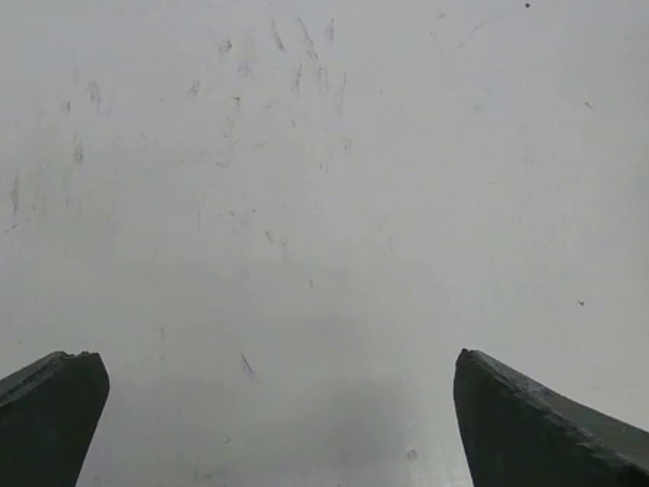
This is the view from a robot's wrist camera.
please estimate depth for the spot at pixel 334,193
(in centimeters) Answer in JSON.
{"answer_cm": 22.9}

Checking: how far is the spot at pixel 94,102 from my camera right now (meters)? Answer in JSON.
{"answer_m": 0.236}

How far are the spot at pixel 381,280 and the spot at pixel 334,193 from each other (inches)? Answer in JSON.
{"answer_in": 1.4}

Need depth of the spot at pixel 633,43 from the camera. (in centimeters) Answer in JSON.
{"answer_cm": 26.6}

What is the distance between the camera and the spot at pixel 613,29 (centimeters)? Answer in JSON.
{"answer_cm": 26.8}

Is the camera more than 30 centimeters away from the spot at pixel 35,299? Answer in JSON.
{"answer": false}

